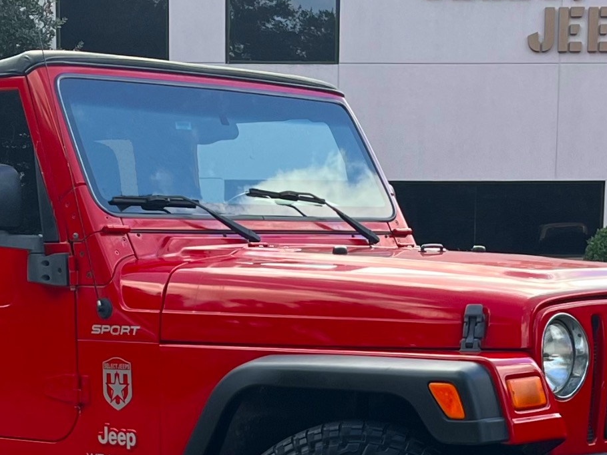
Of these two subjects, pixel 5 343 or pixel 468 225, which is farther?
pixel 468 225

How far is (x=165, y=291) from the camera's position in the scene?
169 inches

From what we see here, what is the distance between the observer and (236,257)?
454 centimetres

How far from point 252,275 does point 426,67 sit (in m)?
18.4

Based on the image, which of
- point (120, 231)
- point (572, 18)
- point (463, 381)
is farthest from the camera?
point (572, 18)

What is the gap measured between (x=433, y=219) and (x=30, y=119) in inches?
709

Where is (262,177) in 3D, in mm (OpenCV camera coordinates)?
(-153, -185, 5084)

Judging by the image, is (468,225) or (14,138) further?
(468,225)

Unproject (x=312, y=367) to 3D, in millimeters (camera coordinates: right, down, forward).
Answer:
(27, 399, 3840)

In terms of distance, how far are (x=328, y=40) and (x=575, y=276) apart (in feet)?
60.3

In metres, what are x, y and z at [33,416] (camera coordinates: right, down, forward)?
(-0.92, 0.65, 4.56)

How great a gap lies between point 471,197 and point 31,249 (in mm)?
18201

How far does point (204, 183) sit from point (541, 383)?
1.65 m

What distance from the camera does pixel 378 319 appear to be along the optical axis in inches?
154

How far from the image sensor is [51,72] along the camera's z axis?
15.4 ft

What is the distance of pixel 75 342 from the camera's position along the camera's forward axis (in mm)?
4444

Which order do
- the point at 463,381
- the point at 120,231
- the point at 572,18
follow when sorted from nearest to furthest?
the point at 463,381 → the point at 120,231 → the point at 572,18

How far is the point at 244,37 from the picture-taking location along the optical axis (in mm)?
22378

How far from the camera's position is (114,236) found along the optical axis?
448 cm

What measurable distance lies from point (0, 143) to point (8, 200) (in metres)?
0.43

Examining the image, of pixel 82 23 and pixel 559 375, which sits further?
pixel 82 23

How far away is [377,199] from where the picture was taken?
18.0 ft

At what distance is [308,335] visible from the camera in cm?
401
